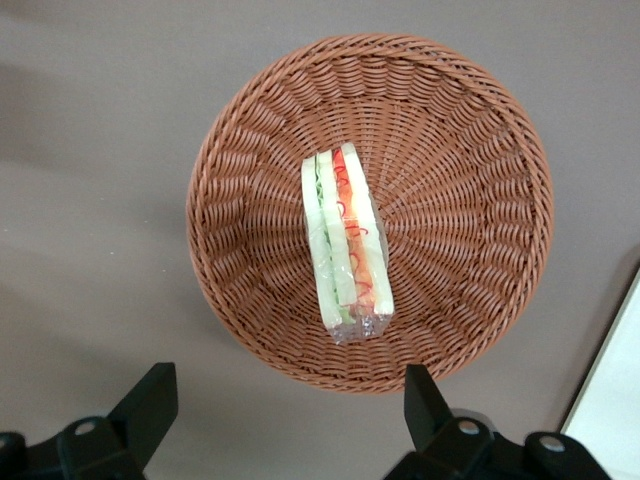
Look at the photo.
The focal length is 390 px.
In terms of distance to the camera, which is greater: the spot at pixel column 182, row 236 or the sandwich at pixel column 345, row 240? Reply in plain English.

The spot at pixel column 182, row 236 is more distant.

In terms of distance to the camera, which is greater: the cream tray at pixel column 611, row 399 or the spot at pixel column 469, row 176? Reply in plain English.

The cream tray at pixel column 611, row 399 is more distant.

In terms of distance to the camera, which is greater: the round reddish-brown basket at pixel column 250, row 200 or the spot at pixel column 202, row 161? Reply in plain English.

The round reddish-brown basket at pixel column 250, row 200 is more distant.

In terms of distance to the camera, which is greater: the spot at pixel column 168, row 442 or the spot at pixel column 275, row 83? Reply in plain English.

The spot at pixel column 168, row 442 is more distant.

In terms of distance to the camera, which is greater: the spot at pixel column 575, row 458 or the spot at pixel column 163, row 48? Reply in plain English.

The spot at pixel column 163, row 48 is more distant.

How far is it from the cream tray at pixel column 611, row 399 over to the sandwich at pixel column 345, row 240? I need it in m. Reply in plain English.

I get 0.344 meters.

